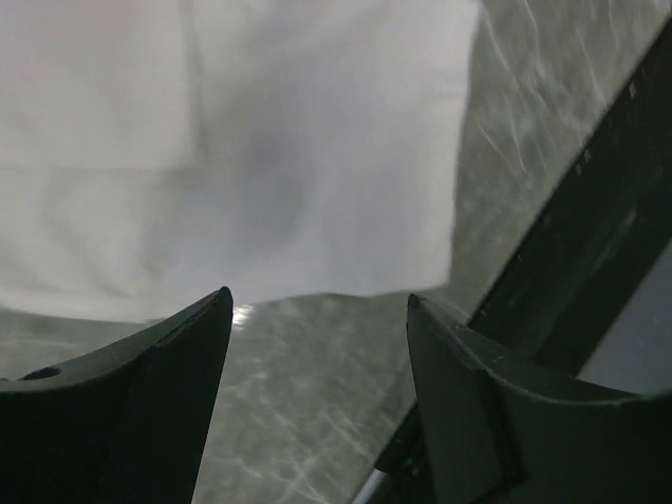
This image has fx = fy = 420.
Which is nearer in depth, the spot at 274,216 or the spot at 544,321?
The spot at 274,216
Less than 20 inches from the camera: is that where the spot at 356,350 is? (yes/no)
Yes
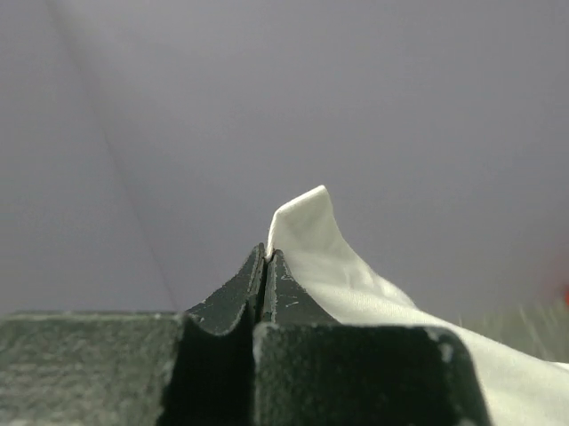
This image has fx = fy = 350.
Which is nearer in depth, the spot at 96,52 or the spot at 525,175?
The spot at 96,52
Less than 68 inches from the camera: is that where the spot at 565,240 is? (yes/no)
Yes
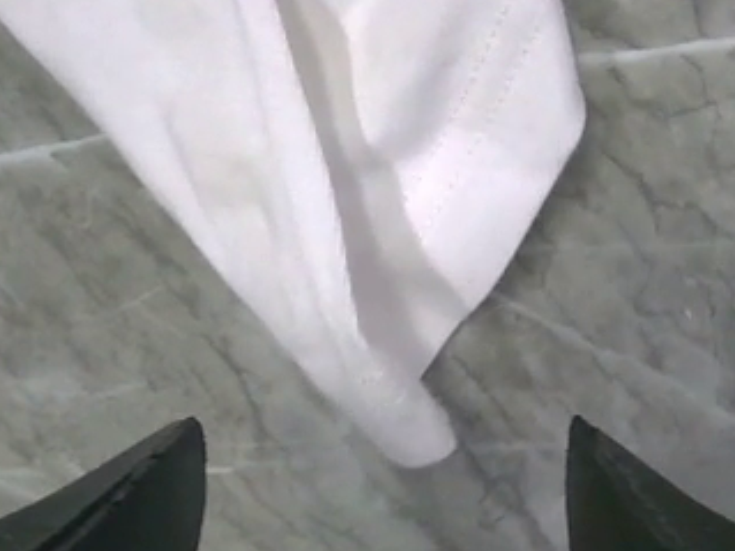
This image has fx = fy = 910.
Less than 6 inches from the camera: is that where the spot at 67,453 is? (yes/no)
No
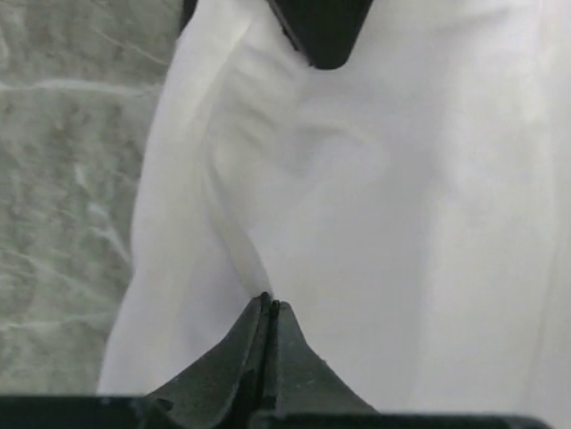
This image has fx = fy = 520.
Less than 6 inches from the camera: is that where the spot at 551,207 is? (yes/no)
No
